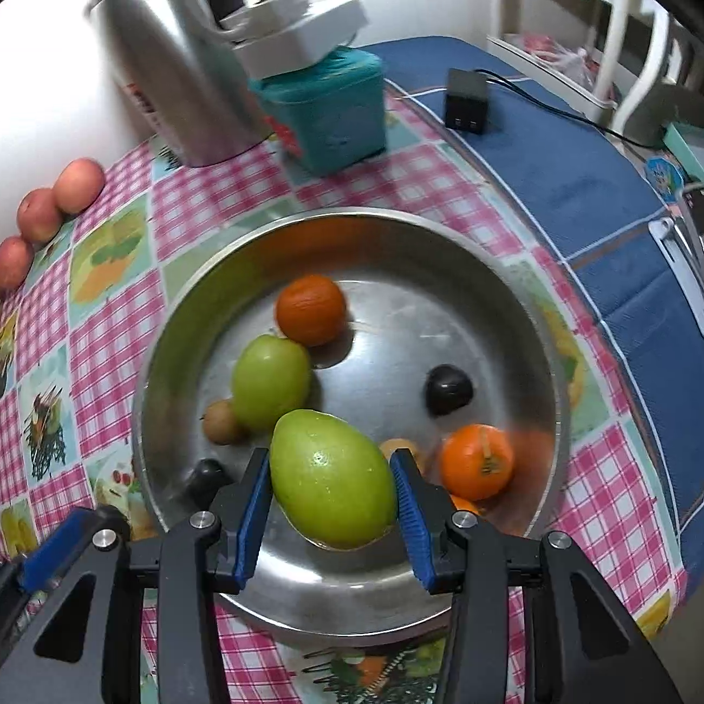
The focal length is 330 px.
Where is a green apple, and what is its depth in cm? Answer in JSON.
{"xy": [334, 487], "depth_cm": 9.4}
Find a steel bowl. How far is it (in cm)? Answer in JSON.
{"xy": [428, 297], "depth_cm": 18.5}
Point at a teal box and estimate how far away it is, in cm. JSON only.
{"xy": [325, 111], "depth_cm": 16.5}
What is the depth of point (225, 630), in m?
0.162
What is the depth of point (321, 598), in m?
0.149
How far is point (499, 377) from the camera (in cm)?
16.5
